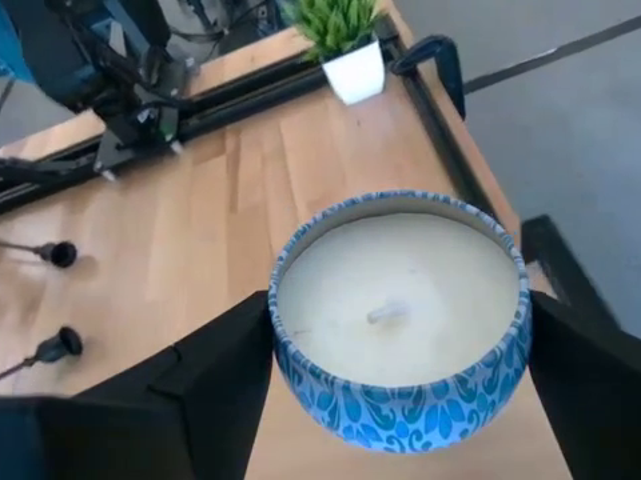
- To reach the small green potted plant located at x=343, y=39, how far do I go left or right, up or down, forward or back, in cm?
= left 3.2, up 9.1 and forward 41.2
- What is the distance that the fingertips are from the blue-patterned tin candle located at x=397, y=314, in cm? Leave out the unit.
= 1.2
